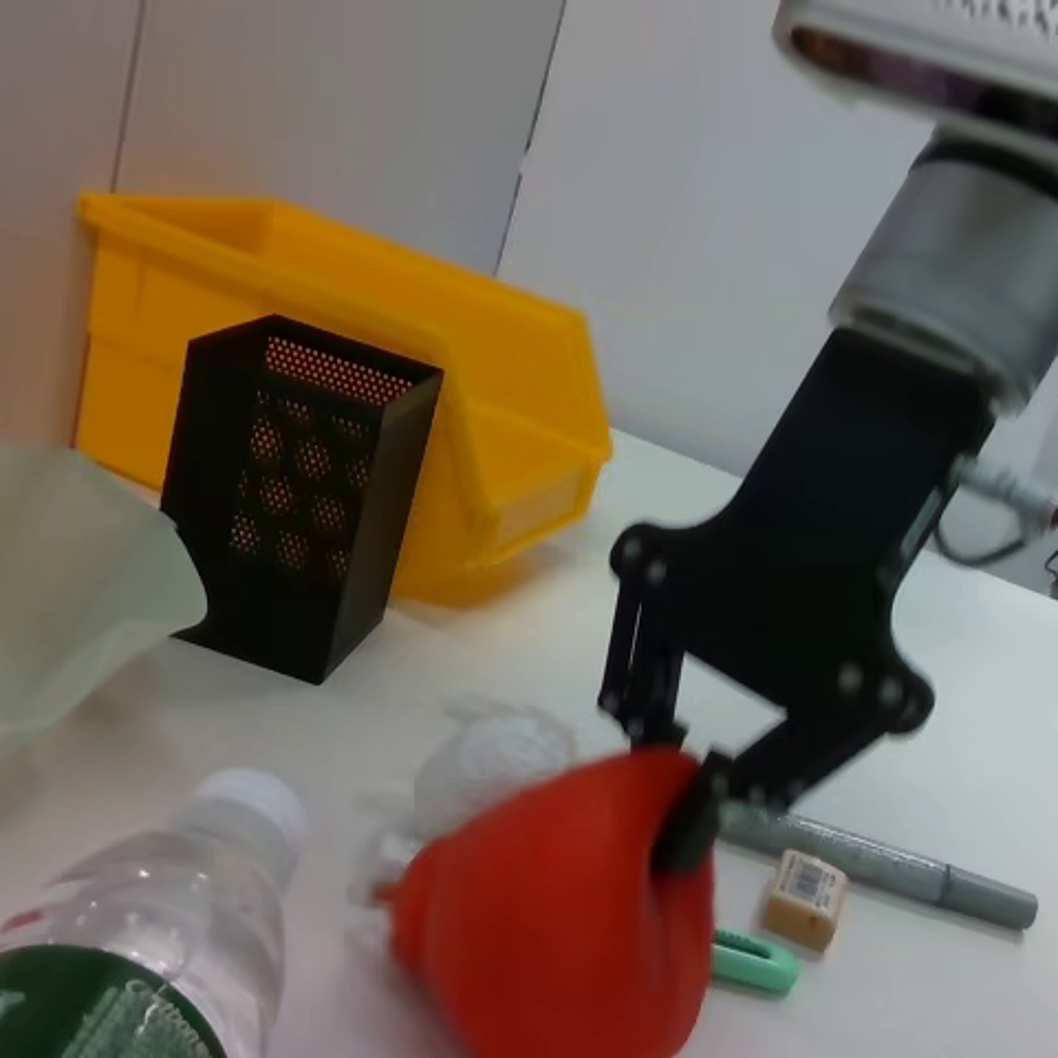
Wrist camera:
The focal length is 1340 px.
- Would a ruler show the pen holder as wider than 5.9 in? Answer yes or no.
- No
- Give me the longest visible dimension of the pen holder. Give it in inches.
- 5.1 in end to end.
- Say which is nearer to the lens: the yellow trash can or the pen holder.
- The pen holder, I think.
